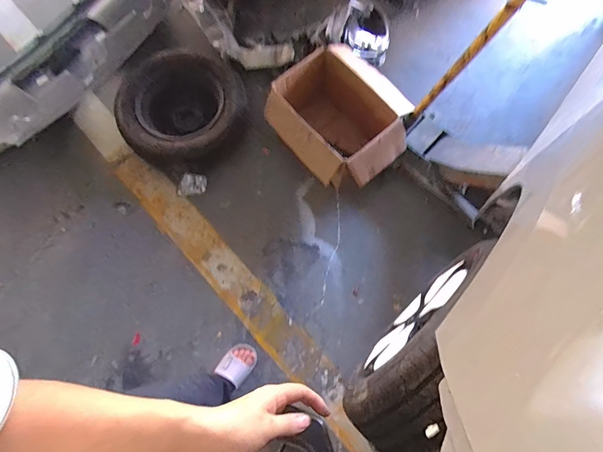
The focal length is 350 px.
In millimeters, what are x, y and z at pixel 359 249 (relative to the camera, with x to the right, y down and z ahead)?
(229, 92, 1376)

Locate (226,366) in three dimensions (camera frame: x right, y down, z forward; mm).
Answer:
(-261, 488, 1206)

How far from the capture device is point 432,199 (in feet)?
4.401

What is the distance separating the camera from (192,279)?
1.351 m

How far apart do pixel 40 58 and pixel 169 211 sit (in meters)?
0.899

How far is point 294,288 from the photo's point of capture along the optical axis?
1.299 meters

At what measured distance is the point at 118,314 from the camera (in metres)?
1.348

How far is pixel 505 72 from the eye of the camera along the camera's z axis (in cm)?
154.6

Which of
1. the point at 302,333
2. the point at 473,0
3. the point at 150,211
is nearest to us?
the point at 302,333

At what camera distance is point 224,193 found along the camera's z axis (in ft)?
4.603

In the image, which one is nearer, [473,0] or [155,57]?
[155,57]

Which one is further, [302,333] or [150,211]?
[150,211]

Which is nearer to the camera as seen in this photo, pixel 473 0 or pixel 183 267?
pixel 183 267

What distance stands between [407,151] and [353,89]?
33.0 cm

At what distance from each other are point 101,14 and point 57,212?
0.926 metres

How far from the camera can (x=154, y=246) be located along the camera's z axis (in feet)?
4.593

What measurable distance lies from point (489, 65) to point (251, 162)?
1.142 meters

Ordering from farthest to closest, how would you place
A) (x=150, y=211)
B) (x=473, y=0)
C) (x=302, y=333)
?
1. (x=473, y=0)
2. (x=150, y=211)
3. (x=302, y=333)

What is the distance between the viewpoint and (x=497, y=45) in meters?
1.562

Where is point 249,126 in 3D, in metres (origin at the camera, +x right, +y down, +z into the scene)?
(-0.200, -0.383, 1.336)

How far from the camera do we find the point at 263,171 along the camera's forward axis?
138.8cm

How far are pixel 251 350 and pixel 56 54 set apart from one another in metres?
1.521

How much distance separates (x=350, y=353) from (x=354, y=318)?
125mm
